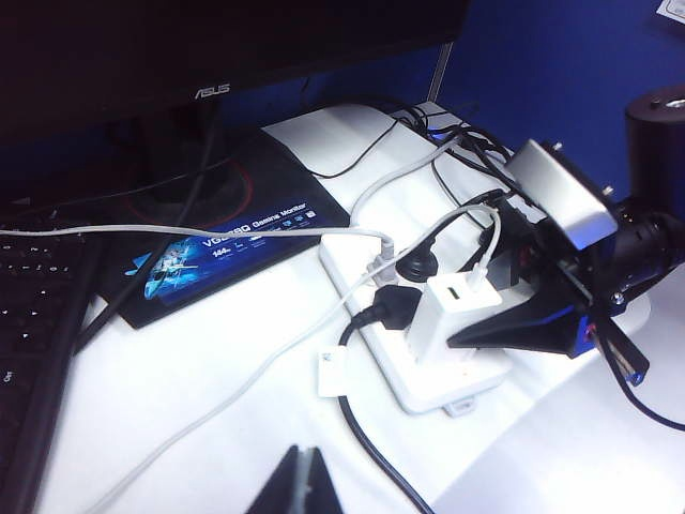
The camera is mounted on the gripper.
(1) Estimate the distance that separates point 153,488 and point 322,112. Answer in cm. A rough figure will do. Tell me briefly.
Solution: Straight line: 51 centimeters.
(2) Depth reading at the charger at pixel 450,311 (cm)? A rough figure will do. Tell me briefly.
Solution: Somewhere near 32 centimeters.
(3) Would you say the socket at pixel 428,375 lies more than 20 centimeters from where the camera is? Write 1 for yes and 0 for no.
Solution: 1
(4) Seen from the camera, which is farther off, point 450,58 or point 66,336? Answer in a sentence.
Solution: Point 450,58 is the more distant one.
